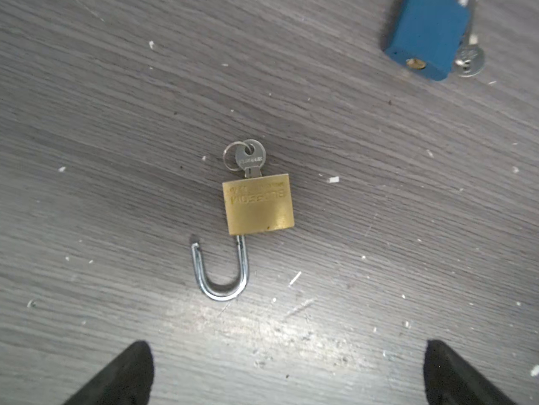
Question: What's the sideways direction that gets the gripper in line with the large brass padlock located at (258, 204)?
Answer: left

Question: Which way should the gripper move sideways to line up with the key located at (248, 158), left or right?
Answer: left

